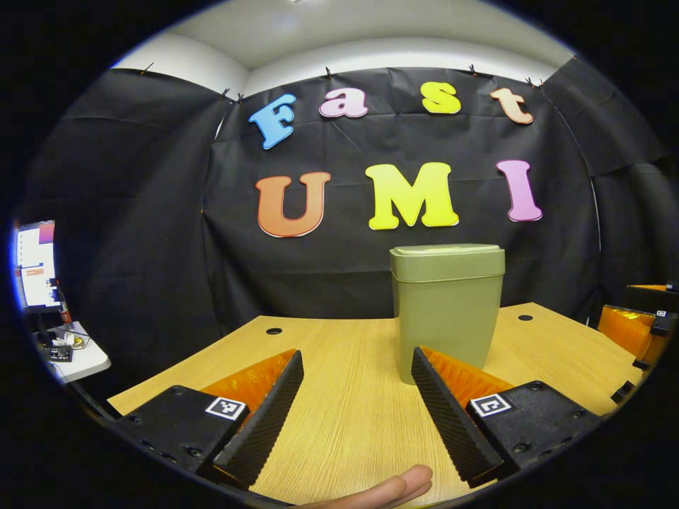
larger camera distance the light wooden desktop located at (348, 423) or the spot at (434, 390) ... light wooden desktop located at (348, 423)
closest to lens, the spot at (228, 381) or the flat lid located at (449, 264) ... spot at (228, 381)
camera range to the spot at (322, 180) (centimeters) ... 78.7
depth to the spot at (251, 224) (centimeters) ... 78.1
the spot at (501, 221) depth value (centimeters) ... 65.0
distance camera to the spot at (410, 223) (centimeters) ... 75.8
